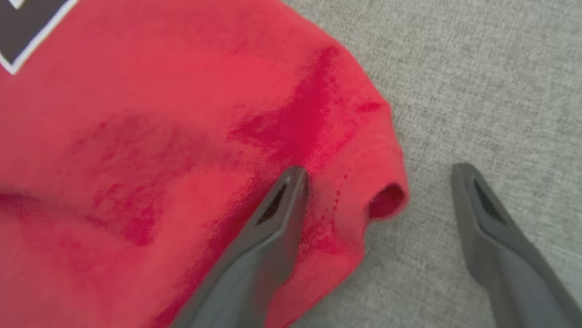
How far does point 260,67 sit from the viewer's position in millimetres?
117

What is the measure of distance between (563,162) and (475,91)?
0.097ft

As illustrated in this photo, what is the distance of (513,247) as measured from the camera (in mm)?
69

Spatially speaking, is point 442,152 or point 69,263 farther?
point 69,263

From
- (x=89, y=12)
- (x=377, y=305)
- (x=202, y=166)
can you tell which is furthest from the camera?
(x=89, y=12)

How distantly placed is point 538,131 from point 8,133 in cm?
16.0

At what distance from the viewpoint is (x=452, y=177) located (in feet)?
0.297

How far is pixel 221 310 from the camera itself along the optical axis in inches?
2.78

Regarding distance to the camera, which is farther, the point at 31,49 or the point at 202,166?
the point at 31,49

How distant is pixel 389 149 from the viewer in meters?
0.093

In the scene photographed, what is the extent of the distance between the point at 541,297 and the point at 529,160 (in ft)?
0.126

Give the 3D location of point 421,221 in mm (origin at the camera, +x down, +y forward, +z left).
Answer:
(15, 90, -33)

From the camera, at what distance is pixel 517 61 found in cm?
9.4

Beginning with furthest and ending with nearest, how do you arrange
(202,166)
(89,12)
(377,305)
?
(89,12)
(202,166)
(377,305)

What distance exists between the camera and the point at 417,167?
0.095m

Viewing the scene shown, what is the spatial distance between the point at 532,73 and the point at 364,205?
0.199 ft

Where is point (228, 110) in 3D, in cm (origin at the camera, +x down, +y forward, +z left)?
(-1.6, 11.2, 1.8)

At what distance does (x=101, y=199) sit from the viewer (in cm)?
11.8

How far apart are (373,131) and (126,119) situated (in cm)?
7.2

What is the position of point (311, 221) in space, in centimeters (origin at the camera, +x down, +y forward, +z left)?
(1.6, 10.2, -0.6)

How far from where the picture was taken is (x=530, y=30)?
96 mm

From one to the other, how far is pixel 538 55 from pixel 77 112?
0.453ft
